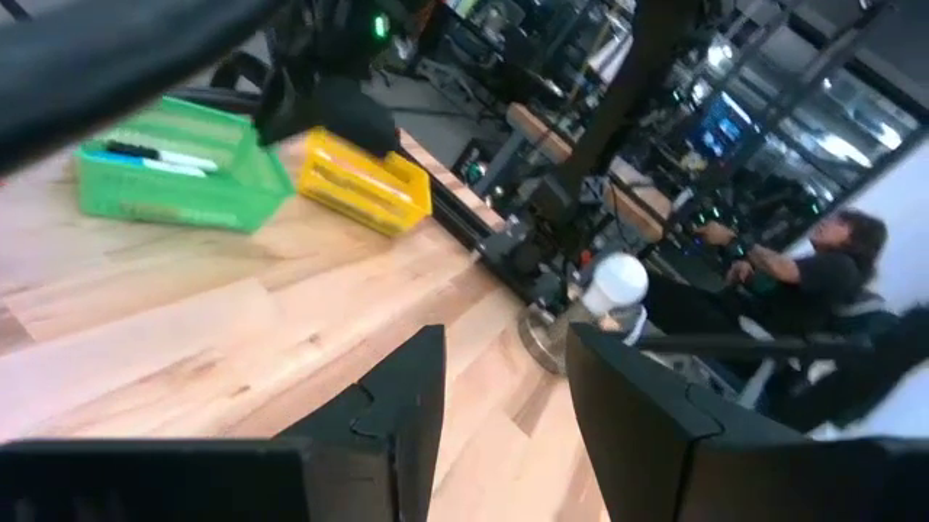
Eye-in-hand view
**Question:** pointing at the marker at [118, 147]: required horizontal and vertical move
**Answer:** left: 0.297 m and up: 0.017 m

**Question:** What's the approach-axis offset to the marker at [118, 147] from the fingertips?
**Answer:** approximately 0.293 m

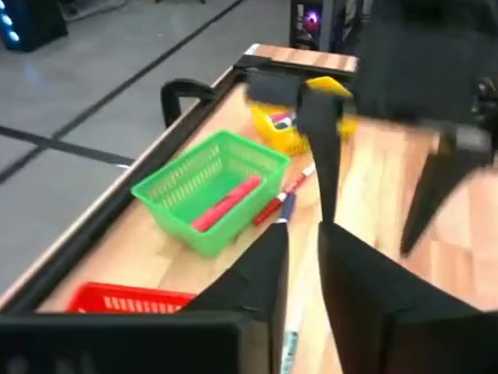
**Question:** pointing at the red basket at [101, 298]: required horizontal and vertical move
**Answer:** left: 0.155 m and down: 0.148 m

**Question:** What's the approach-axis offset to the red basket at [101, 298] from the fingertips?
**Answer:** approximately 0.160 m

